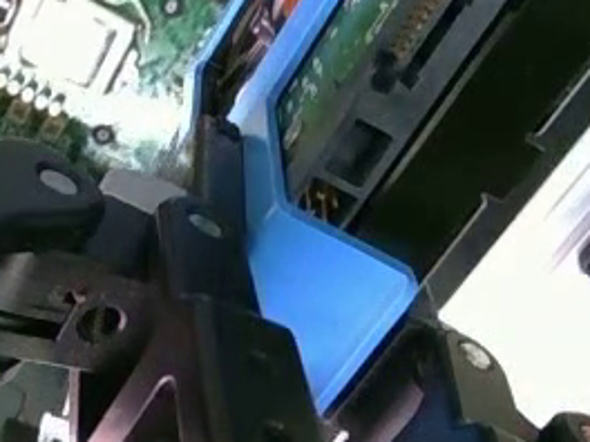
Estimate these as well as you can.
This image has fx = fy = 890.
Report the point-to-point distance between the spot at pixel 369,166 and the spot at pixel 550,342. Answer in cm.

~43.4 centimetres

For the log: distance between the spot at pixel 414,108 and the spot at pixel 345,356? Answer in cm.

~3.8 centimetres

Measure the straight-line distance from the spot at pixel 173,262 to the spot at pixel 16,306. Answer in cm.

~1.9 centimetres

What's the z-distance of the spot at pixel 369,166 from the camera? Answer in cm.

~13.4 centimetres

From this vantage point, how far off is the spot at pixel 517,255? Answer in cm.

~50.8 centimetres

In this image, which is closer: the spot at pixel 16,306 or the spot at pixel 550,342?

The spot at pixel 16,306

